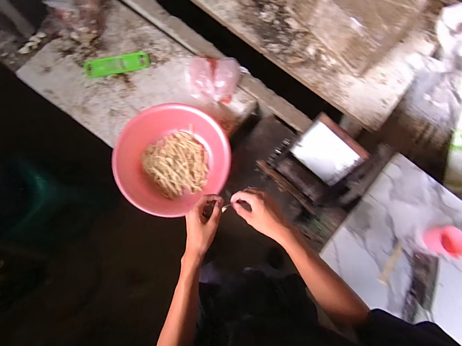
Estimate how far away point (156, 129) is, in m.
0.83
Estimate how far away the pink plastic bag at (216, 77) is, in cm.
99.5
